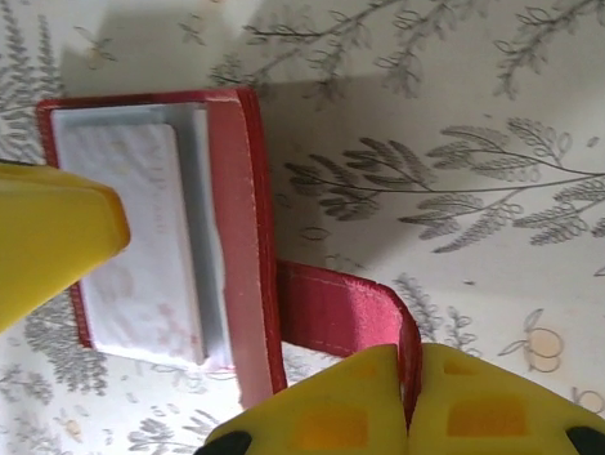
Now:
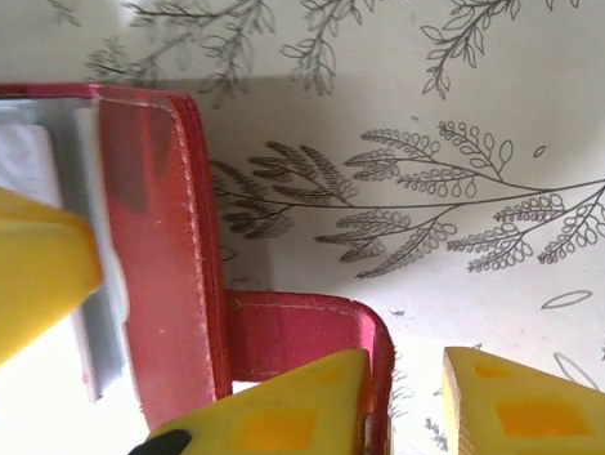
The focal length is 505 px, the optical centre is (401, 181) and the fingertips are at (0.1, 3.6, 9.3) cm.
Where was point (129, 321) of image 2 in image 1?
[225, 287]
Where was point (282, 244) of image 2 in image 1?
[370, 224]
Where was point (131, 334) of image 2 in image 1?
[227, 297]
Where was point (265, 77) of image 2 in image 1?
[361, 84]
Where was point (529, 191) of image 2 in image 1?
[584, 175]
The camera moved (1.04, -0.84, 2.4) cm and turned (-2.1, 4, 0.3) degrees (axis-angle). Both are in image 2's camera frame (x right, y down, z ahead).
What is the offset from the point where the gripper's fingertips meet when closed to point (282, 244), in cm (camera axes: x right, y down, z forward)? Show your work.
Same point in image 1: (370, 224)
Lens distortion: small
Corrected for the turn = (370, 224) rotated by (2.1, -4, -0.3) degrees = (335, 206)
Parallax in x = 335 - 282 = 53 px
Pixels from centre = 335 - 401 = -66 px
Depth = (focal length · move right - pixels from centre · move ahead) / parallax = (505 · 1.04 - (-66) · 2.4) / 53 = (525.2 - (-158.4)) / 53 = 683.6 / 53 = 12.9 cm
Right of the camera = (x - centre x) · depth / focal length = (282 - 401) · 12.9 / 505 = -3.0 cm
Down from the camera = (y - centre y) · depth / focal length = (244 - 181) · 12.9 / 505 = 1.6 cm
From the fingertips = (right, down, depth) - fingertips = (-3.0, 1.6, 12.9) - (0.1, 3.6, 9.3) = (-3.1, -2.0, 3.6) cm
Between the fingers? no
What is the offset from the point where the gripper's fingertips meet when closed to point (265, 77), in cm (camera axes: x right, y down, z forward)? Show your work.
Same point in image 1: (361, 84)
Lens distortion: small
Corrected for the turn = (361, 84) rotated by (2.1, -4, -0.3) degrees = (324, 64)
Parallax in x = 324 - 265 = 59 px
Pixels from centre = 324 - 401 = -77 px
Depth = (focal length · move right - pixels from centre · move ahead) / parallax = (505 · 1.04 - (-77) · 2.4) / 59 = (525.2 - (-184.8)) / 59 = 710 / 59 = 12.0 cm
Right of the camera = (x - centre x) · depth / focal length = (265 - 401) · 12.0 / 505 = -3.2 cm
Down from the camera = (y - centre y) · depth / focal length = (77 - 181) · 12.0 / 505 = -2.5 cm
From the fingertips = (right, down, depth) - fingertips = (-3.2, -2.5, 12.0) - (0.1, 3.6, 9.3) = (-3.3, -6.1, 2.7) cm
Between the fingers? no
